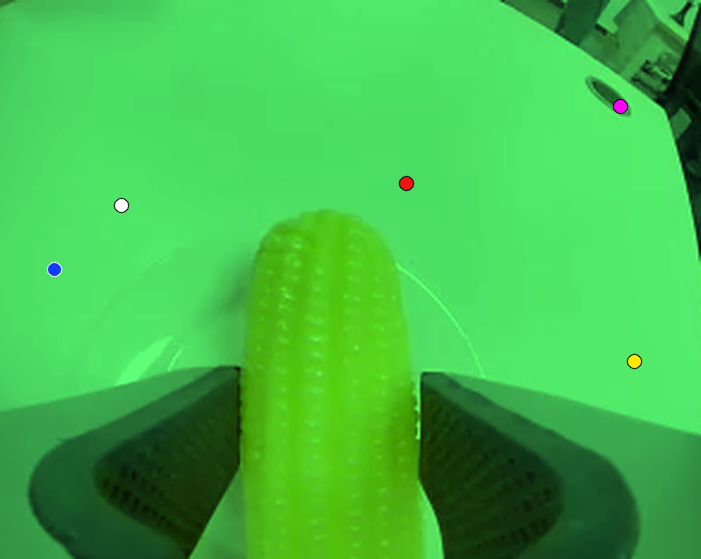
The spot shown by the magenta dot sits 34.8 cm from the camera.
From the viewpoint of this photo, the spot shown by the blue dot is 13.3 cm away.
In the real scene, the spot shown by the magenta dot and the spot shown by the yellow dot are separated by 32.9 cm, point to point.
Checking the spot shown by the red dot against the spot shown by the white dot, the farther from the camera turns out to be the spot shown by the red dot.
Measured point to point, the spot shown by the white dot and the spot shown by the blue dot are 4.4 cm apart.
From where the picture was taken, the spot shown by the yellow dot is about 19.5 cm away.
